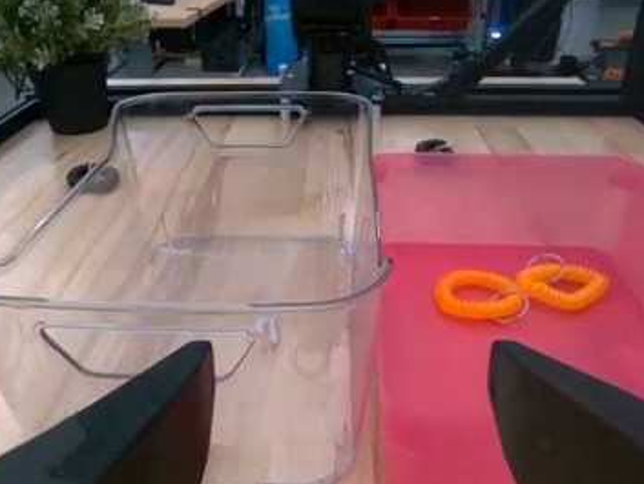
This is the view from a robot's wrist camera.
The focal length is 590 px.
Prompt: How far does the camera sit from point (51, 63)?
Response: 62.0 centimetres

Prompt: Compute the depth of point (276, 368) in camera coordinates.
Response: 20.9 centimetres

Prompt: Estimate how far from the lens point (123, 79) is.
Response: 80.7 centimetres

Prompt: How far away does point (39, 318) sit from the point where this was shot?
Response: 19.9 centimetres

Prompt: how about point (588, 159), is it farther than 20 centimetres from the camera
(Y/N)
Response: Y

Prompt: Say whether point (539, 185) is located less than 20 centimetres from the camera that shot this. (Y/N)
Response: N

